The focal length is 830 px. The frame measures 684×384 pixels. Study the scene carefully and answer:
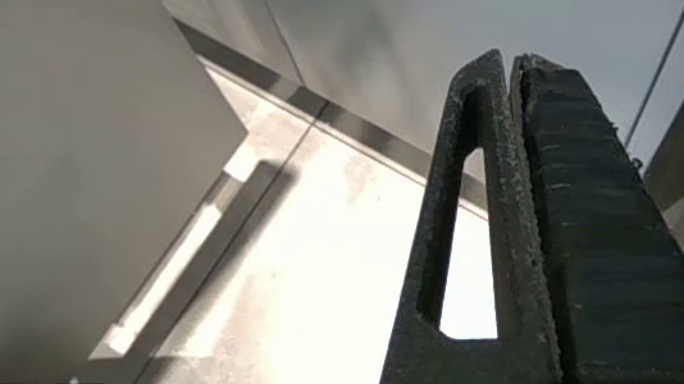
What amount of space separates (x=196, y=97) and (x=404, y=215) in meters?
0.270

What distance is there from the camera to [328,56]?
0.714 metres

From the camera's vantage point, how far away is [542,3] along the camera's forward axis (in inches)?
16.77

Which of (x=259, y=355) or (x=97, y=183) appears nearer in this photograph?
(x=97, y=183)

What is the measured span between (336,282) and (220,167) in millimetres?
171

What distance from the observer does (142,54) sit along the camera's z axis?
63.5 cm

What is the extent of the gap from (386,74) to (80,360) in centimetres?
42.1

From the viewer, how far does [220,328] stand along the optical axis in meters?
0.902

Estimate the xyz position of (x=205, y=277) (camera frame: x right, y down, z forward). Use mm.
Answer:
(-142, 91, 918)

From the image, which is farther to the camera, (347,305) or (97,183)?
(347,305)

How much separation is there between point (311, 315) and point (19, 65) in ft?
1.466

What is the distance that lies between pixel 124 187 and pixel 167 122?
0.065 m

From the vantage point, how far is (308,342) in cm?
87.8

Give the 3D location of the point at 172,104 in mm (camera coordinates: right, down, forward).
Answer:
(-141, -75, 713)

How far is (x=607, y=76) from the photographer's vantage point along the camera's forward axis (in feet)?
1.492

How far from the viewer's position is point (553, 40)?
45.1 centimetres

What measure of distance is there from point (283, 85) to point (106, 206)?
0.295 m

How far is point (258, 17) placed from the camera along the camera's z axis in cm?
72.4

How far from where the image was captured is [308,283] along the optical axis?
0.892 m

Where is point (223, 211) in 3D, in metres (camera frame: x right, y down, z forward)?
(-0.127, 0.021, 0.932)
